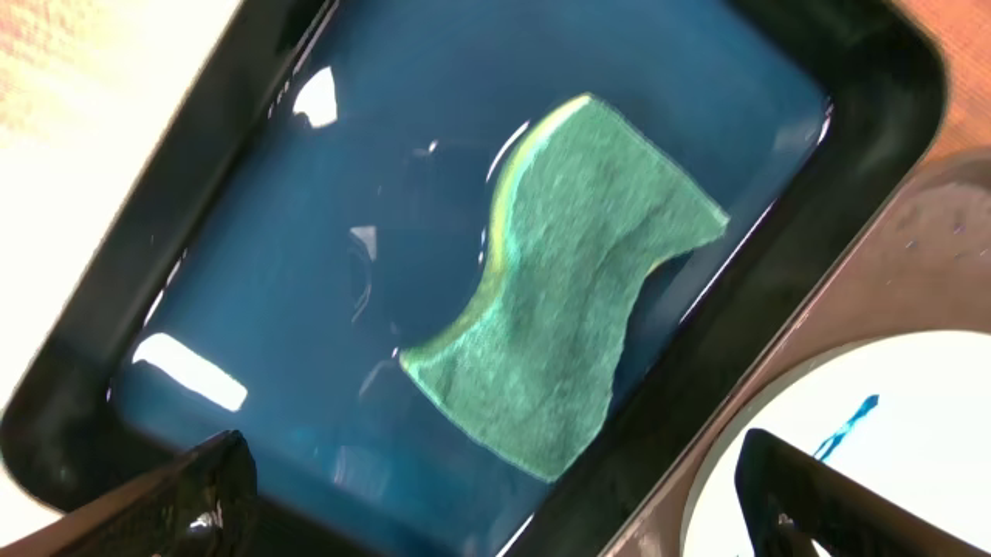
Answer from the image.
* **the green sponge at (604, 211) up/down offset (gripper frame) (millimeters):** up: 22
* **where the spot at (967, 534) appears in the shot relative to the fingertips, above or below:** below
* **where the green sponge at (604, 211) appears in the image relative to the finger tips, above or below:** above
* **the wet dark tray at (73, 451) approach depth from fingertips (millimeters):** 64
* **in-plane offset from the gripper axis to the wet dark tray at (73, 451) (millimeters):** left: 153; down: 63
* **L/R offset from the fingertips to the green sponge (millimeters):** right: 34
